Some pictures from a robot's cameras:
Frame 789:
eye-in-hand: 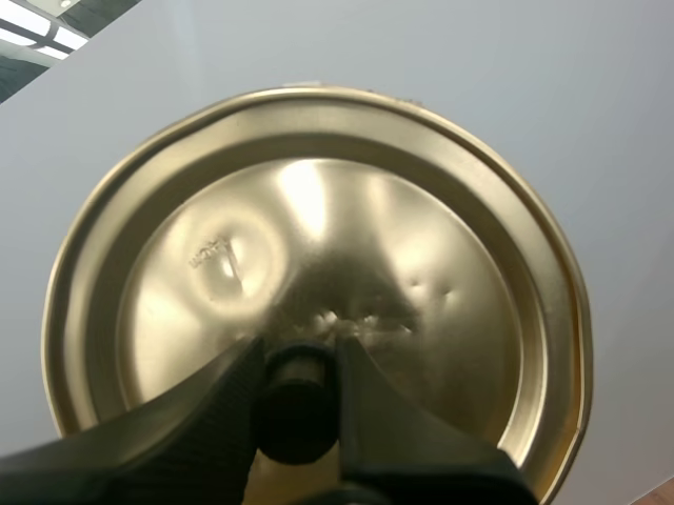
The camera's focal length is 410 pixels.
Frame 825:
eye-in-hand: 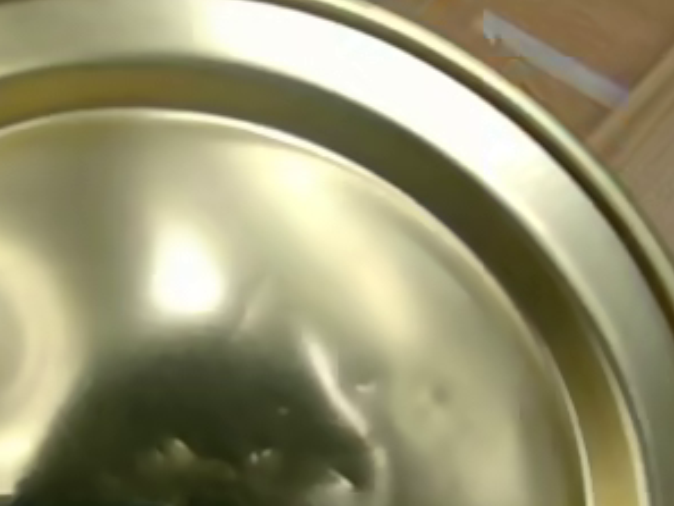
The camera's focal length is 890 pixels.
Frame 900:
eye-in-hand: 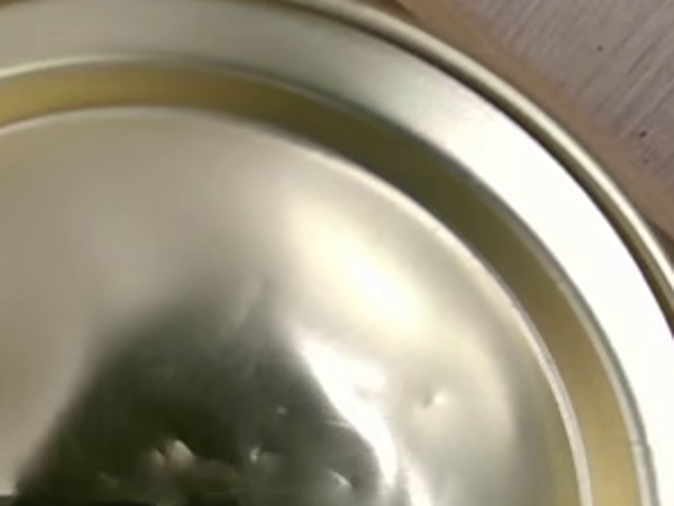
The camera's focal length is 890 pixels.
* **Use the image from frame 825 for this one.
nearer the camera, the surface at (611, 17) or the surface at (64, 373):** the surface at (64, 373)
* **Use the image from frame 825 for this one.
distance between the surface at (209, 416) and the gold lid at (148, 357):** 1.2 centimeters
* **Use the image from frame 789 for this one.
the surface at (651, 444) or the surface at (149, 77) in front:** the surface at (149, 77)
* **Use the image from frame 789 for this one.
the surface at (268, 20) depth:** 34.0 centimeters
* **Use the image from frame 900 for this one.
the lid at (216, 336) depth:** 13.2 centimeters
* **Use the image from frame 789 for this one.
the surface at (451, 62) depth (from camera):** 33.7 centimeters
